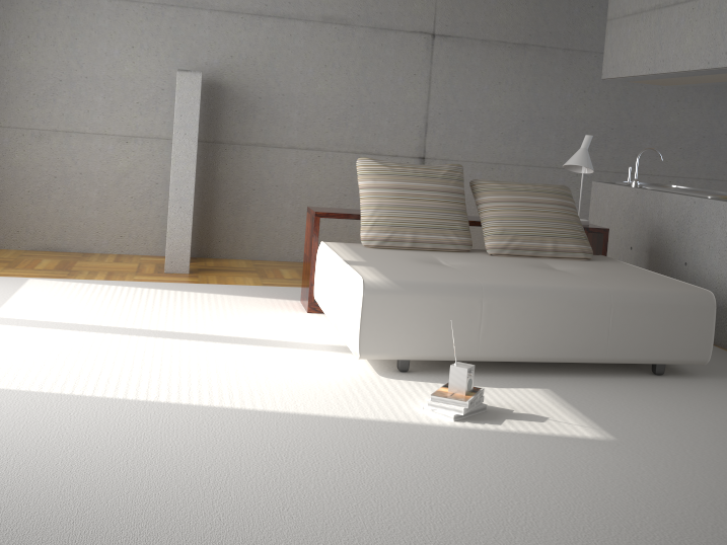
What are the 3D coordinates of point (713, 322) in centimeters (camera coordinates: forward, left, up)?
(520, -205, -30)

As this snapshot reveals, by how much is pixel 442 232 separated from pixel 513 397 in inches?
69.4

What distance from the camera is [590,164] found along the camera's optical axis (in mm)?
6743

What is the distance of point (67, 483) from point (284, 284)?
4288 mm

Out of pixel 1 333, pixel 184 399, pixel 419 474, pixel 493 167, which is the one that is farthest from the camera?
pixel 493 167

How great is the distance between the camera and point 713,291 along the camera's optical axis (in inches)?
247

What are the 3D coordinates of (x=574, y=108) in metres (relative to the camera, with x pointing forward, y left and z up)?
(9.01, -2.17, 1.68)

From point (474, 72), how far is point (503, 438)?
5.49 m

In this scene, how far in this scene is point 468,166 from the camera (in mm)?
8898

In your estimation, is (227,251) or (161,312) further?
(227,251)

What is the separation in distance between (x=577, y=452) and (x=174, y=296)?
3.63 meters

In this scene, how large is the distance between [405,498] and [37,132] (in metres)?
6.06

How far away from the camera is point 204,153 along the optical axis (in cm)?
839

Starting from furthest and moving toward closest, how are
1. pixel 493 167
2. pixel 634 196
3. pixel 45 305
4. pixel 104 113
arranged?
pixel 493 167 → pixel 104 113 → pixel 634 196 → pixel 45 305

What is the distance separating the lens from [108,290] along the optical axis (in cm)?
668

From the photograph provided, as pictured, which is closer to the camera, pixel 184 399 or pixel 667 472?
pixel 667 472

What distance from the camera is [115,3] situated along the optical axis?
316 inches

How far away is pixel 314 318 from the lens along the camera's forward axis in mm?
6203

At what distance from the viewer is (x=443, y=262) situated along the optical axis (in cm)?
571

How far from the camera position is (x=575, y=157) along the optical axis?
6.77 m

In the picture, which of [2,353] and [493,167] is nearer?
[2,353]

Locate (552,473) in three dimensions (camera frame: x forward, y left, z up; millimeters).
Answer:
(3611, -751, -797)

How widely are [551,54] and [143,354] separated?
5622 millimetres
